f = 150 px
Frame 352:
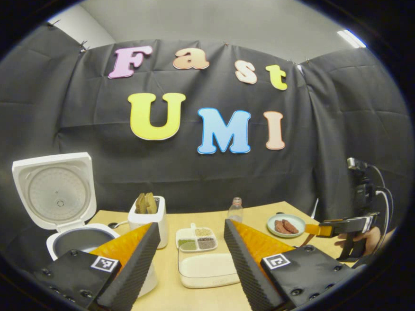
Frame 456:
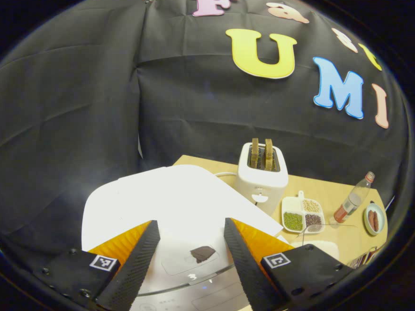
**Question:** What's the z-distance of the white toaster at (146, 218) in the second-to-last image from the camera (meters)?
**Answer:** 0.463 metres

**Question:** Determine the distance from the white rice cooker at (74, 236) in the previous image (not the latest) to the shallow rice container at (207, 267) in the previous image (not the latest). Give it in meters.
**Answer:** 0.465 metres

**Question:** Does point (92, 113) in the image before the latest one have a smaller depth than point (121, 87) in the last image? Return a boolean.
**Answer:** False

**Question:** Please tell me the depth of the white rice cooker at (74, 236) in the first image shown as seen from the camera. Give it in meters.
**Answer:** 0.266 metres

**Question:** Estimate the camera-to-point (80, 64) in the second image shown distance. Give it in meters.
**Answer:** 0.321 metres

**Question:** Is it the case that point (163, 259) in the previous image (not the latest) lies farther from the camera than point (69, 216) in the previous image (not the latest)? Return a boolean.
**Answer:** True

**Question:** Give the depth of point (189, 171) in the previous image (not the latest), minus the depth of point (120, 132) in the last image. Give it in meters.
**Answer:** 0.333 metres

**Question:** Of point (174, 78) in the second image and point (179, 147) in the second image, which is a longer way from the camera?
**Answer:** Point (179, 147) in the second image

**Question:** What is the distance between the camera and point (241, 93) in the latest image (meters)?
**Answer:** 0.520 metres

